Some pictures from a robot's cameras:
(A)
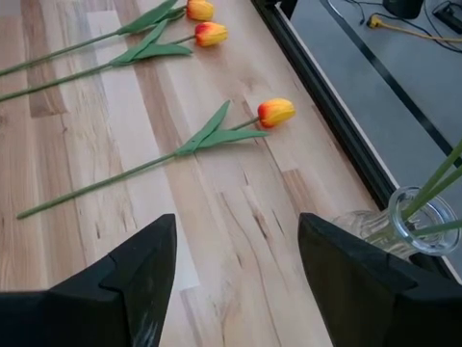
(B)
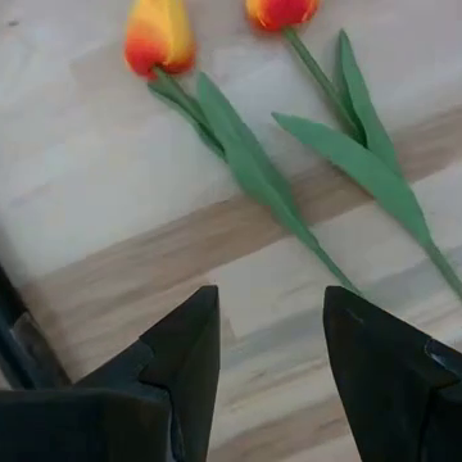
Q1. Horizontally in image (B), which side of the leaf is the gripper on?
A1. left

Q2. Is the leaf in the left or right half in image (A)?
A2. left

